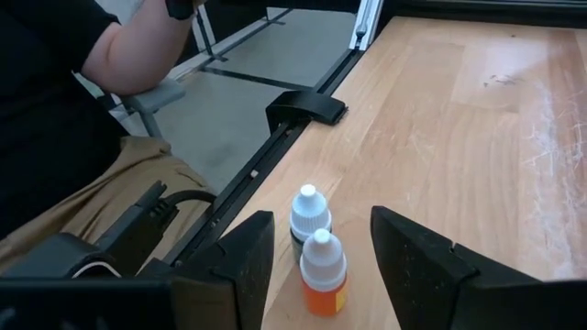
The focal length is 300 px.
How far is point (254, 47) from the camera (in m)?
2.44
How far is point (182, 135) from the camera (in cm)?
163.8
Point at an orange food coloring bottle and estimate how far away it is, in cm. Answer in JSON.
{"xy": [323, 260], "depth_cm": 10.4}
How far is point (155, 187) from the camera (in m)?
0.14
